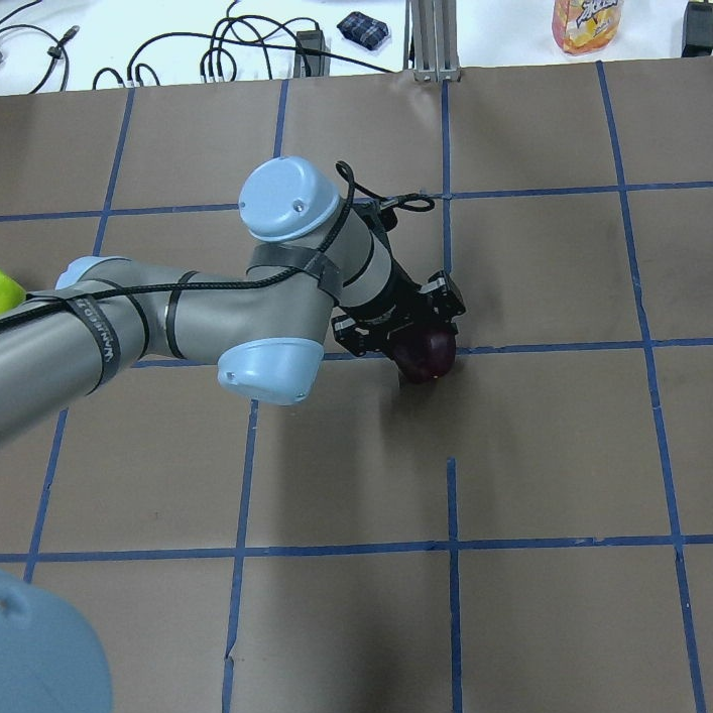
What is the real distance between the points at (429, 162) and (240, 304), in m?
0.529
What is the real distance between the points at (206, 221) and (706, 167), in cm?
70.2
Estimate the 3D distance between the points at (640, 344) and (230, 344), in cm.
52.3
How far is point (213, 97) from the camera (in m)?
1.086
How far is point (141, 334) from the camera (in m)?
0.543
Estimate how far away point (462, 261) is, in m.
0.941
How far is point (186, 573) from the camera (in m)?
0.788
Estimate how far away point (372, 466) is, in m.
0.828
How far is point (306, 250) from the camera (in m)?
0.564
